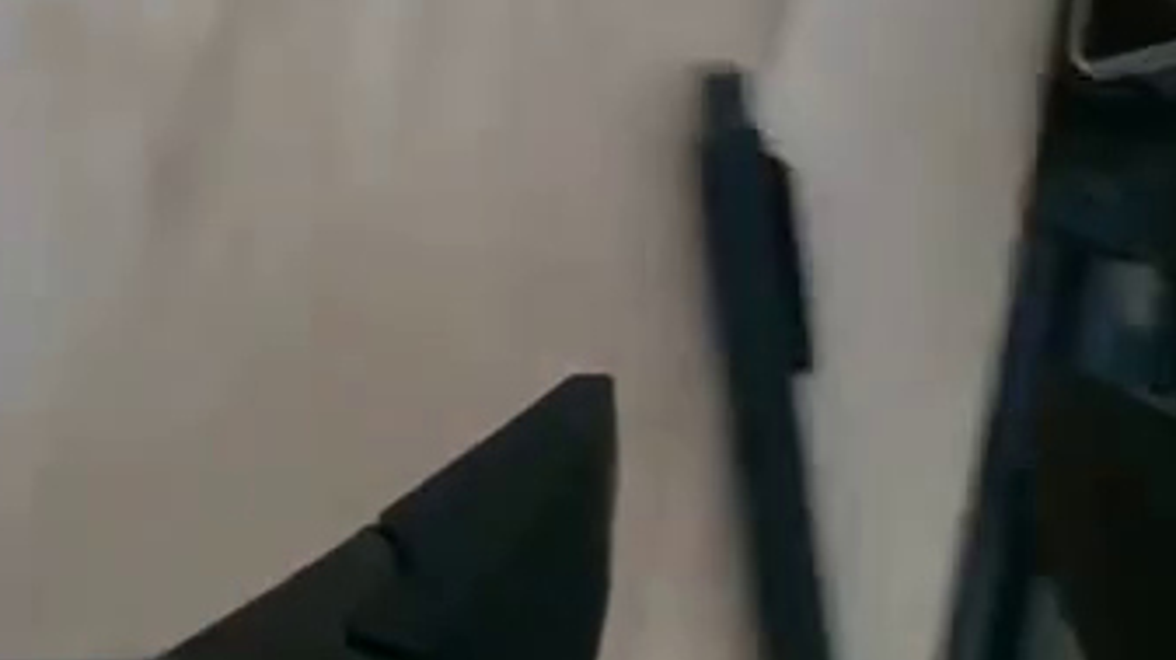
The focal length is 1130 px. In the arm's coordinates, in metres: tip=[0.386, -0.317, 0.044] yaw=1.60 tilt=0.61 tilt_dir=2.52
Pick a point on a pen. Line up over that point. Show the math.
Pen: at (758, 392)
Spot straight below the gripper: (685, 397)
Gap right in the image ≈ 0.009 m
Gap up in the image ≈ 0.000 m
Image right, in the arm's axes = (cos(yaw), sin(yaw)) = (cos(1.60), sin(1.60)) = (-0.029, 1.000)
Image up, in the arm's axes = (-sin(yaw), cos(yaw)) = (-1.000, -0.029)
Move = gap right × image right + gap up × image up = 0.009 × (-0.029, 1.000) + 0.000 × (-1.000, -0.029) = (0.000, 0.009) m
Target = tip + move = (0.386, -0.317) + (0.000, 0.009) = (0.386, -0.308) m
Length of the move = √(0.000² + 0.009²) = 0.009 m
Lined up already (within 0.02 m)? 0.009 < 0.02, so yes
